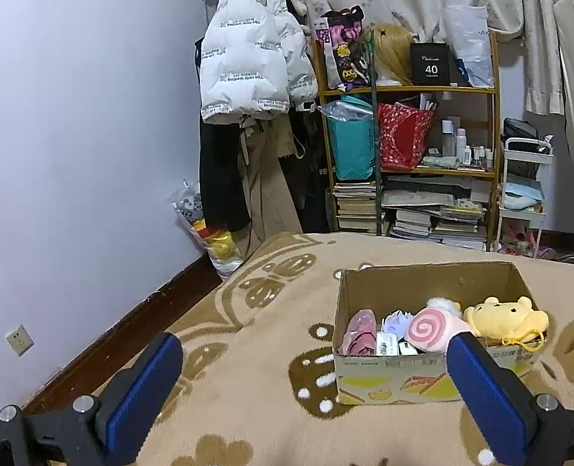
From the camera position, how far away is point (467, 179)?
1132 mm

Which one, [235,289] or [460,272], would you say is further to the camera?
[235,289]

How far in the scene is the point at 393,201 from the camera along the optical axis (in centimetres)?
127.0

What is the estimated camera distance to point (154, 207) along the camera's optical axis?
1.28m

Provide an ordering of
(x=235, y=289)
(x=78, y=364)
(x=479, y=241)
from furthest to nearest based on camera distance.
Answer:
1. (x=479, y=241)
2. (x=78, y=364)
3. (x=235, y=289)

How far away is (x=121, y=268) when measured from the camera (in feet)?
3.87

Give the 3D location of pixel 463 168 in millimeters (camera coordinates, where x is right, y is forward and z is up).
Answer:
(682, 1084, 258)

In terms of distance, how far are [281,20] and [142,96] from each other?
63.0 cm

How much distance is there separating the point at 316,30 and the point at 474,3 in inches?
25.71

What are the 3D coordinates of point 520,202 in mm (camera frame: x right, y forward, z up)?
(872, 962, 126)

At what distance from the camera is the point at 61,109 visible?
0.87 meters

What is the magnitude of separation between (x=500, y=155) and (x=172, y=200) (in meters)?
1.32

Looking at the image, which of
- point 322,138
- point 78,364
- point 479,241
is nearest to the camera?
point 78,364

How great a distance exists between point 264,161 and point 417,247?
813mm

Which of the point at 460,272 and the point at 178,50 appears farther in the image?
the point at 178,50

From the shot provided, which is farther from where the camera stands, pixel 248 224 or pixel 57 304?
pixel 248 224

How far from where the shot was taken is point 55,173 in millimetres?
901

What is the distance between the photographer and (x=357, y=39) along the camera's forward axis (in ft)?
3.44

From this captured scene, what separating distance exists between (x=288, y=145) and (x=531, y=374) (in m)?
1.20

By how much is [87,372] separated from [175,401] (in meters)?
0.96

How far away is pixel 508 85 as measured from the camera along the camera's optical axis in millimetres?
1026

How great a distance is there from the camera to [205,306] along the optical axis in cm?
60.1

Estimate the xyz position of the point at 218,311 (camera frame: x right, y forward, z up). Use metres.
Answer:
(-0.130, 0.577, -0.146)
